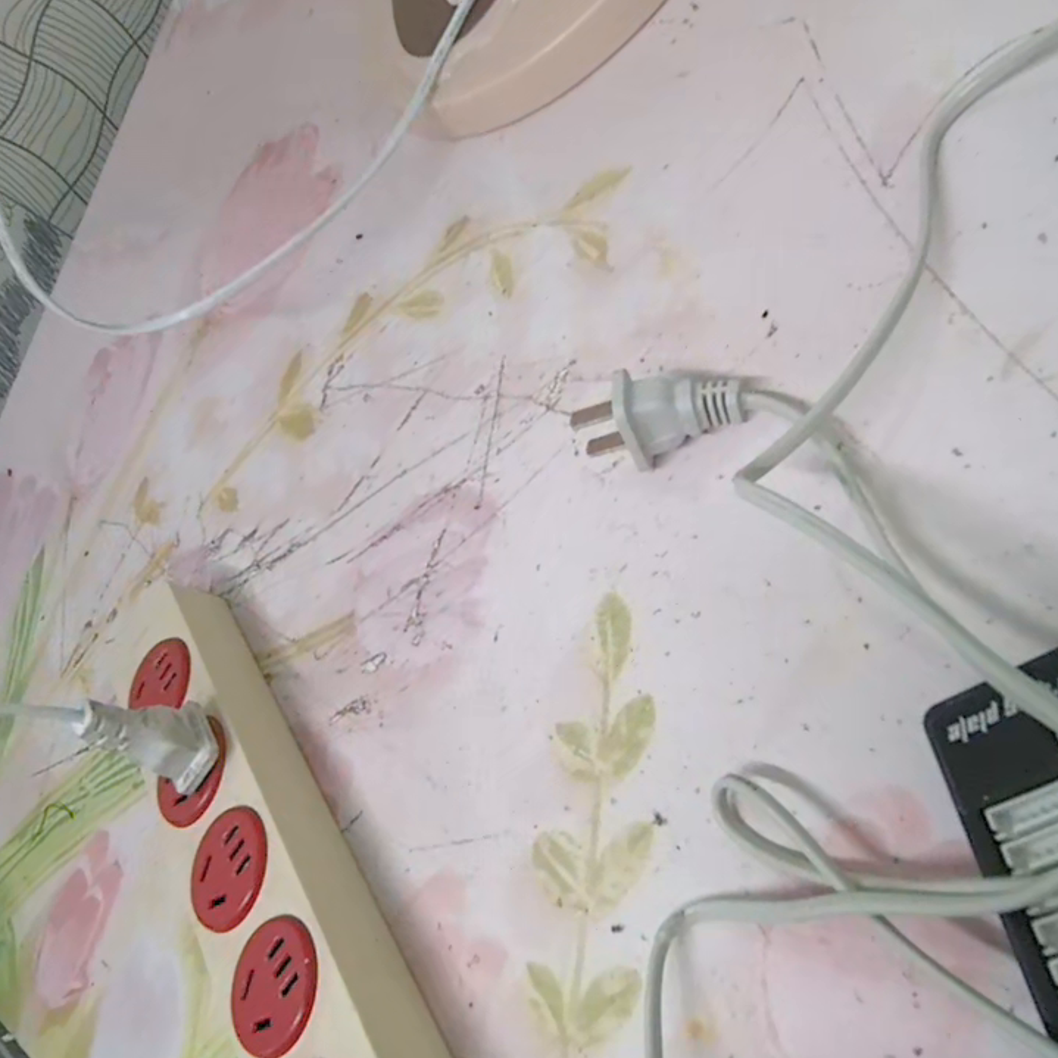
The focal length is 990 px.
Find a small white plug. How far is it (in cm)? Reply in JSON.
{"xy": [655, 411], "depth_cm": 28.9}
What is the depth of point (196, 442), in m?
0.49
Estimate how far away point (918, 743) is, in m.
0.23
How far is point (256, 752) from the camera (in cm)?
34.4
